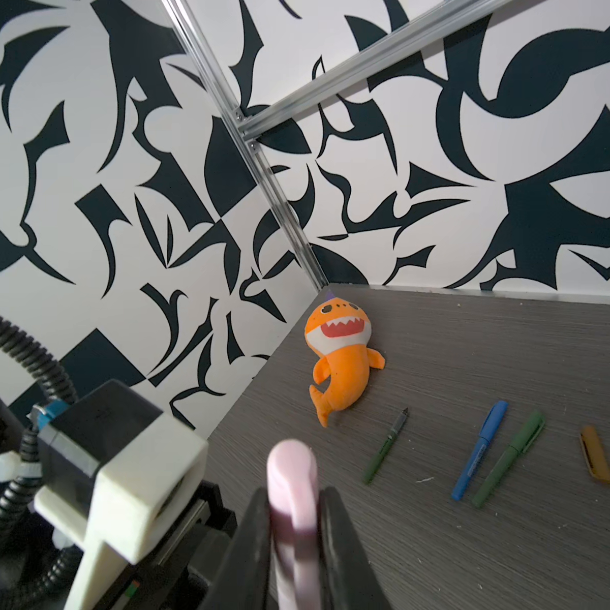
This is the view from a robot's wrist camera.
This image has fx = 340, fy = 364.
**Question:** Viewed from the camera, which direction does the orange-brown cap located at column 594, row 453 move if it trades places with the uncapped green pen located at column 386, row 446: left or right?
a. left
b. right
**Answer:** a

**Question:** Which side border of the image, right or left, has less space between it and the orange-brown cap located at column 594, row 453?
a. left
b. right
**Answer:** b

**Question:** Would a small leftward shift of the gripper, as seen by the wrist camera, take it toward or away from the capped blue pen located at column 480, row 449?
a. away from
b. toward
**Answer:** a

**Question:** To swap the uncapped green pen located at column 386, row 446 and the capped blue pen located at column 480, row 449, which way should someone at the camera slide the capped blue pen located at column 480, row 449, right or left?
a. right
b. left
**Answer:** b

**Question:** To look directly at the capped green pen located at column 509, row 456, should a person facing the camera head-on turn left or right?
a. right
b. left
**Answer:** b

